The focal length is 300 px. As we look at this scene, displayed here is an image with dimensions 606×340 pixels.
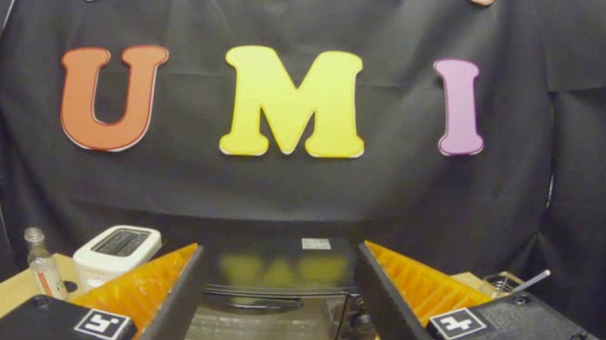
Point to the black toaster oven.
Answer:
(279,314)

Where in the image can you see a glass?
[503,284]

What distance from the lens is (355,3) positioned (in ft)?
2.530

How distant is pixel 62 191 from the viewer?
0.738 m

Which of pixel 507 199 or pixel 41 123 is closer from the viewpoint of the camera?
pixel 41 123

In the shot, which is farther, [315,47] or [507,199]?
[507,199]

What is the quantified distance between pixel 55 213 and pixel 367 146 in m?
1.027

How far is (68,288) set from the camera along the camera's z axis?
432 mm

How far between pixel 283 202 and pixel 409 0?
82.4 centimetres

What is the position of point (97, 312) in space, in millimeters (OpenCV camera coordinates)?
(-62, 56, 68)

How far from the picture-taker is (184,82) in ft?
2.460

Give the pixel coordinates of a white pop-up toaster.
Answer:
[116,254]

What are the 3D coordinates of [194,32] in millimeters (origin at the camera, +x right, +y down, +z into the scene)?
(-306, -440, 729)

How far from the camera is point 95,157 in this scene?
2.432 feet

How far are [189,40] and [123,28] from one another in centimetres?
23.4

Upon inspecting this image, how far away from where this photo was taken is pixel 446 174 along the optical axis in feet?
2.821

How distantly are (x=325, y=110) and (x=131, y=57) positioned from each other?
0.590 meters

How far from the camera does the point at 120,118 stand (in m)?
0.739

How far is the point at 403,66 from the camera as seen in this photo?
804 mm

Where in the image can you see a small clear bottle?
(43, 265)
